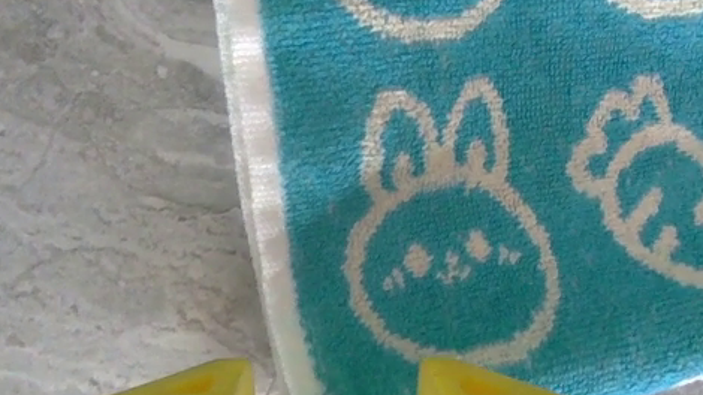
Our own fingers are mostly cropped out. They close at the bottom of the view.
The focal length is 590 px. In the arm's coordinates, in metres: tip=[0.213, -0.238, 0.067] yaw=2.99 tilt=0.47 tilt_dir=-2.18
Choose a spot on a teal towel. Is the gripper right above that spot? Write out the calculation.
Teal towel: pixel (510, 93)
Spot straight below the gripper: (307, 339)
Error right in the image ~ 0.046 m
Error up in the image ~ 0.051 m
Image right, in the arm's axes = (cos(yaw), sin(yaw)) = (cos(2.99), sin(2.99)) = (-0.989, 0.151)
Image up, in the arm's axes = (-sin(yaw), cos(yaw)) = (-0.151, -0.989)
Move = error right * image right + error up * image up = 0.046 * (-0.989, 0.151) + 0.051 * (-0.151, -0.989) = (-0.053, -0.043) m
New position = tip + move = (0.213, -0.238) + (-0.053, -0.043) = (0.160, -0.281) m
Distance to move = sqrt((-0.053)**2 + (-0.043)**2) = 0.068 m
Lined up (within 0.02 m)? 0.068 >= 0.02, so no
